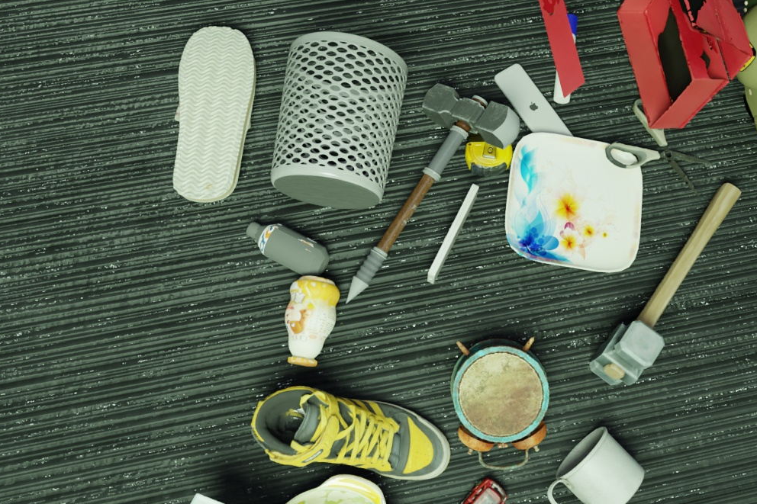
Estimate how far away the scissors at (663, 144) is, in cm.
98.7
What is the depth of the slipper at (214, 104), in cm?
95.4
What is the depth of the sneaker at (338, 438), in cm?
81.1
